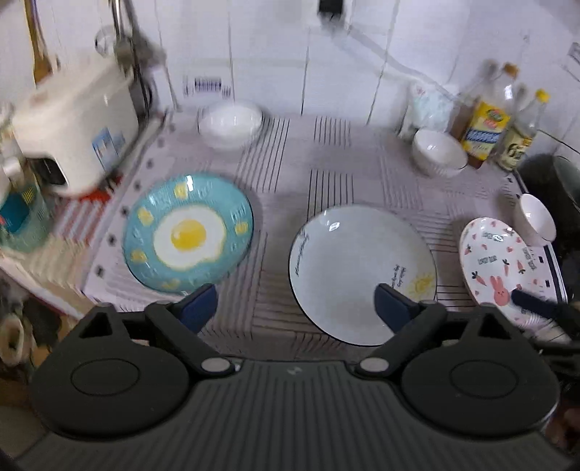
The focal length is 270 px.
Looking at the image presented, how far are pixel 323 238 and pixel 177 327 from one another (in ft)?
1.003

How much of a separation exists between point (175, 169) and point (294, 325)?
1.118 feet

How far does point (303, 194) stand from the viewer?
43.7cm

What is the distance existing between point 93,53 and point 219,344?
668 millimetres

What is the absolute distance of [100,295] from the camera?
1.053 ft

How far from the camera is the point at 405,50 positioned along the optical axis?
407 mm

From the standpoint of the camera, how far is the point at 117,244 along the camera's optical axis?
36.8cm

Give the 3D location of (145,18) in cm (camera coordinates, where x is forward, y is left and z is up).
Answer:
(36.3, 29.5, 41.3)

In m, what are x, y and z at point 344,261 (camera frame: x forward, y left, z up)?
(0.366, -0.072, -0.051)

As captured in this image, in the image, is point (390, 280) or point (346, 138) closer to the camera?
point (390, 280)

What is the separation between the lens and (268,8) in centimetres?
36.8

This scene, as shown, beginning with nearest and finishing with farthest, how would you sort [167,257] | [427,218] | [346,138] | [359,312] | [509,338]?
1. [509,338]
2. [359,312]
3. [167,257]
4. [427,218]
5. [346,138]

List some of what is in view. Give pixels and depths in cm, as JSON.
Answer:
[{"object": "pale plate", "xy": [357, 268], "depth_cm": 36.3}, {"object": "carrot-and-rabbit plate", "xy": [497, 257], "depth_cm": 37.7}]

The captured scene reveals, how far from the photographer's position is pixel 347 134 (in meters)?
0.533

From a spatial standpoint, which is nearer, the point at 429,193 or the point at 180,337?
the point at 180,337

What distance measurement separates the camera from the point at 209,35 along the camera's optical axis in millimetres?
414

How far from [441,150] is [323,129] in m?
0.252

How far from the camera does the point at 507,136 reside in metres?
0.451
